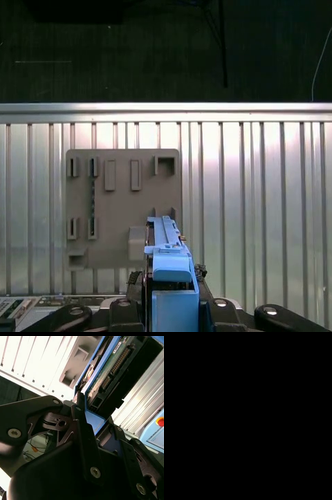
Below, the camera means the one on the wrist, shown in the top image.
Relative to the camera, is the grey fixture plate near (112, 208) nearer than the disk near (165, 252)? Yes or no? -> No
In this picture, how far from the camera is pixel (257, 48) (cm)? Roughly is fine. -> Maybe 139cm.
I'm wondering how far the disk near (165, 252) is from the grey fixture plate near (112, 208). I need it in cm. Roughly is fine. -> Roughly 36cm.
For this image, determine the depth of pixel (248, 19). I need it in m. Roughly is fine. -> Roughly 1.39m.
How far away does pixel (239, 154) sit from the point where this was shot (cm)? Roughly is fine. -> Estimated at 53cm.
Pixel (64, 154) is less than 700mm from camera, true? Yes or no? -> Yes
